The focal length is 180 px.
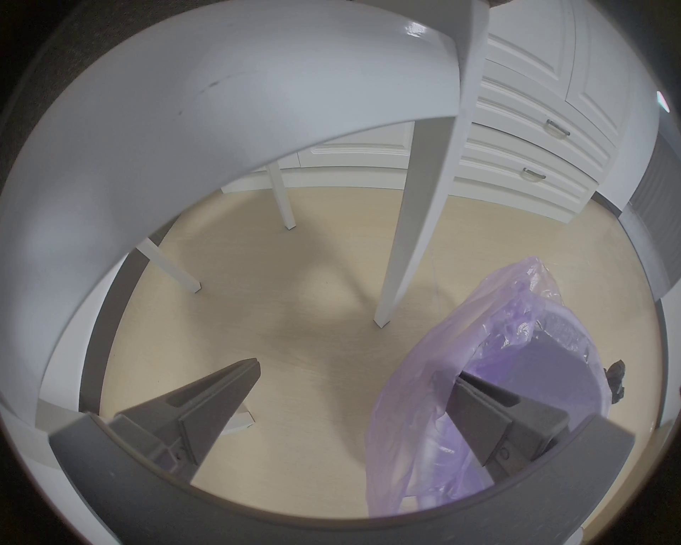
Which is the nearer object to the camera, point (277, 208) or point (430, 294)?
point (430, 294)

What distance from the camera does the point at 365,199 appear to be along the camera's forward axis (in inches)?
22.61

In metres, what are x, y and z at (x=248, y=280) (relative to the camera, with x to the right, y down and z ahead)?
(-0.233, 0.019, 0.437)

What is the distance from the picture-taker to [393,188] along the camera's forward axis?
60.0 centimetres

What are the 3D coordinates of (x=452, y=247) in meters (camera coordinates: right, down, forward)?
(0.303, -0.068, 0.446)

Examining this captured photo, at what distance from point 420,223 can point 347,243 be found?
35.5 cm

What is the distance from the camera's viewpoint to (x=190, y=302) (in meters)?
0.413

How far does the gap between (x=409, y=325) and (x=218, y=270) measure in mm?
512

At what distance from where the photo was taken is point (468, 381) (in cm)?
6.1

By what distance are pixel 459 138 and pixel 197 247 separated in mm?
707

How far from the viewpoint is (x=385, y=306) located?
27.5 centimetres

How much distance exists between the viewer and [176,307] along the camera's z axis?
408 millimetres

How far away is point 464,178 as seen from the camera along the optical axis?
0.501m

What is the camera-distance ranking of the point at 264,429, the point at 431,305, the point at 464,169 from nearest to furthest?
1. the point at 264,429
2. the point at 431,305
3. the point at 464,169

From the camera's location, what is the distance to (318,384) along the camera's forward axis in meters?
0.305

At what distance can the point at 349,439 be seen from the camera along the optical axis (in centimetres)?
24.9

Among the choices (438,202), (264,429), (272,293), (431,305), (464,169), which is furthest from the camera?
(464,169)

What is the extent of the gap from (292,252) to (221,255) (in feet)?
0.760

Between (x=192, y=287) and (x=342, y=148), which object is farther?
(x=342, y=148)

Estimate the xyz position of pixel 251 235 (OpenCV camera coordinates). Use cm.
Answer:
(-27.2, -11.5, 52.4)

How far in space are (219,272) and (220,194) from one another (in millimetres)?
454

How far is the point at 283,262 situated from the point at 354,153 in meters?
0.388

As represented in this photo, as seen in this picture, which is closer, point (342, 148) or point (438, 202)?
point (438, 202)
